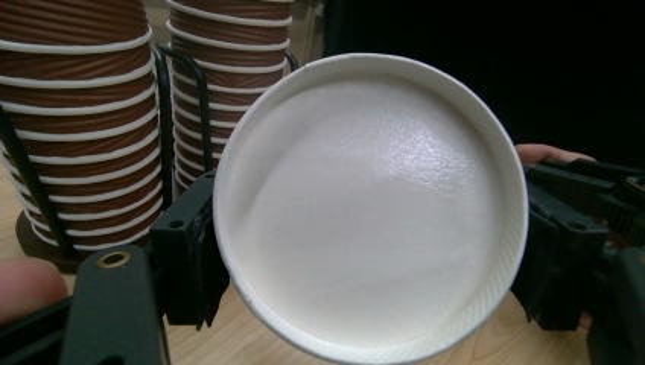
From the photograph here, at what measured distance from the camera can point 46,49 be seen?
0.480 feet

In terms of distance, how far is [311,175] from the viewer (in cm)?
8.2

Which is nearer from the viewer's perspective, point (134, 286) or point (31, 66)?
point (134, 286)

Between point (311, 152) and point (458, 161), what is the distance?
0.04m

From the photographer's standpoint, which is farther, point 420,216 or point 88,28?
point 88,28

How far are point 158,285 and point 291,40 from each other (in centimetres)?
200.5

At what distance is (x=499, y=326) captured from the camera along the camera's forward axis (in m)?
0.24

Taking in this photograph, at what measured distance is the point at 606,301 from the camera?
0.221 ft

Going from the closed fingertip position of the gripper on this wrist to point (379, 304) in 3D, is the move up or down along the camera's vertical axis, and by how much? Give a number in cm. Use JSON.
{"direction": "down", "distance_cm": 2.1}

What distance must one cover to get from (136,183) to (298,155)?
0.17m

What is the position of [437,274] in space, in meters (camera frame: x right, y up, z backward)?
(0.027, -0.022, -0.078)

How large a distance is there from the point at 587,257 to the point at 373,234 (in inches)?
1.82

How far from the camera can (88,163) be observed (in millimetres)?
184

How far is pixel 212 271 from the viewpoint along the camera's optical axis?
83mm

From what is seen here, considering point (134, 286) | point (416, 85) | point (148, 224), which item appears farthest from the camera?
point (148, 224)

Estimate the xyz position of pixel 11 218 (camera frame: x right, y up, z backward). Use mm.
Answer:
(-232, -26, -244)

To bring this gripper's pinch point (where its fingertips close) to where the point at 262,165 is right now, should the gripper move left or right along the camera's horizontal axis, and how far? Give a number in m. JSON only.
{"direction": "left", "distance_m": 0.024}

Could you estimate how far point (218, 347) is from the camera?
0.636 feet

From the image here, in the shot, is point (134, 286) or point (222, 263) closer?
point (134, 286)

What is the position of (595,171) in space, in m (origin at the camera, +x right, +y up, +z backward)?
(0.168, 0.007, -0.201)

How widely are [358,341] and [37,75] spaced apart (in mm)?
181

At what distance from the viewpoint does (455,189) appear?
8.2 centimetres

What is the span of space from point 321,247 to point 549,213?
0.05 meters

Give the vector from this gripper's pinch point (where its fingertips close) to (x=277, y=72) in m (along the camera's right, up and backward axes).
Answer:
(-0.044, 0.092, -0.139)

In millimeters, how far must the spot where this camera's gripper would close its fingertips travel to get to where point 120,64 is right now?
146

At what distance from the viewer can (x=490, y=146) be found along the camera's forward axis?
0.08 meters

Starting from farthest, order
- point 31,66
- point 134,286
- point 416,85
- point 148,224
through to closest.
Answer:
point 148,224, point 31,66, point 416,85, point 134,286
